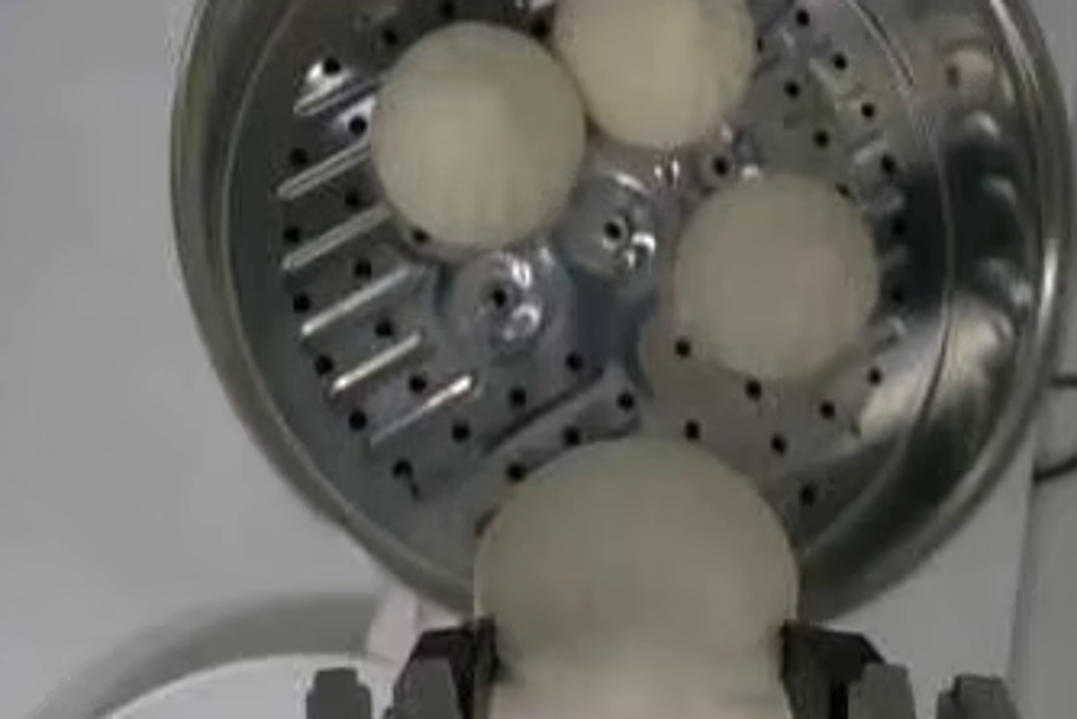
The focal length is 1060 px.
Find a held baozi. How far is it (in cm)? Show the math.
Position in the image: (630, 585)
Endpoints: (478, 591), (798, 591)
Span in the image = 798 − 478 = 320 px
Real span ≈ 7.2 cm
Distance = focal length × real span / span in the image = 1060 × 7.2 / 320 = 23.9 cm
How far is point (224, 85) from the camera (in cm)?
32.7
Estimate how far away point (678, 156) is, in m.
0.411
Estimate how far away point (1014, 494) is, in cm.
58.3
